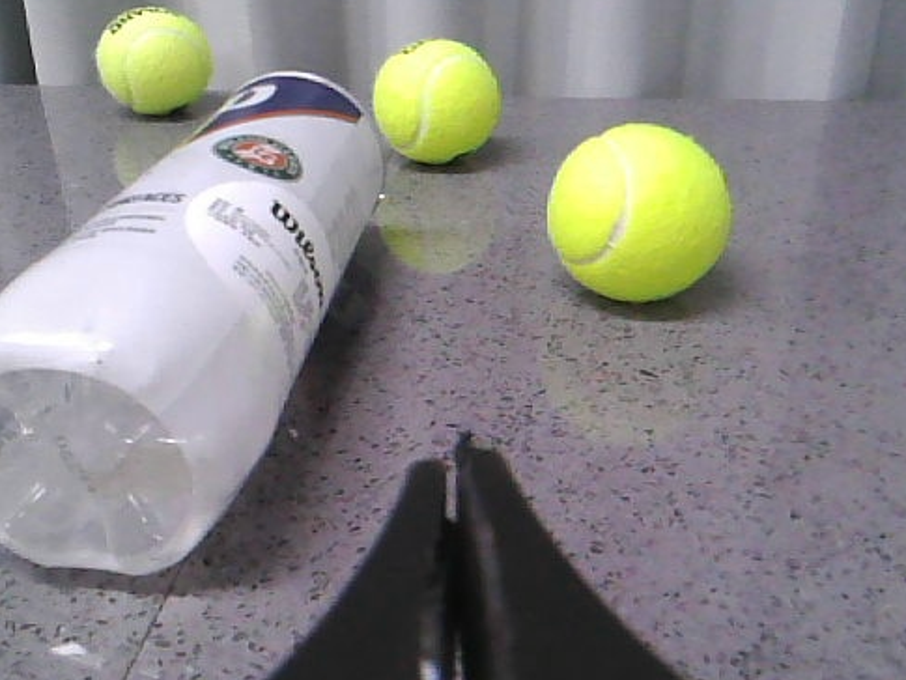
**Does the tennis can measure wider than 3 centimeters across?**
Yep

